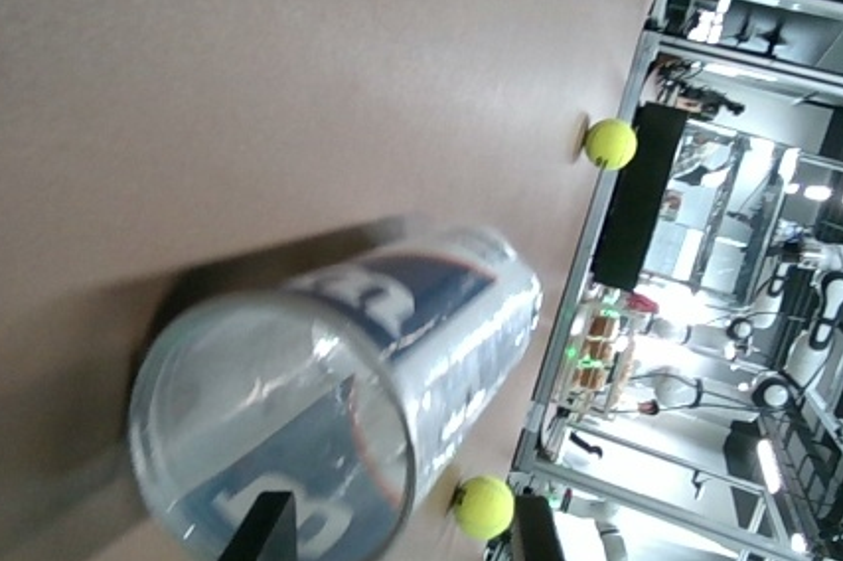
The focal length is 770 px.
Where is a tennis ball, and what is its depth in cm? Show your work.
Pixel: (482, 506)
Endpoints: (473, 537), (493, 477)
Span in pixels = √((493 − 473)² + (537 − 477)²) = 63 px
True span ≈ 6.8 cm
Distance from the camera = focal length × true span ÷ span in pixels = 770 × 6.8 ÷ 63 = 83.1 cm
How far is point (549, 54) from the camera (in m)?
0.58
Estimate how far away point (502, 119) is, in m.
0.49
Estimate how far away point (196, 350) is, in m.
0.19
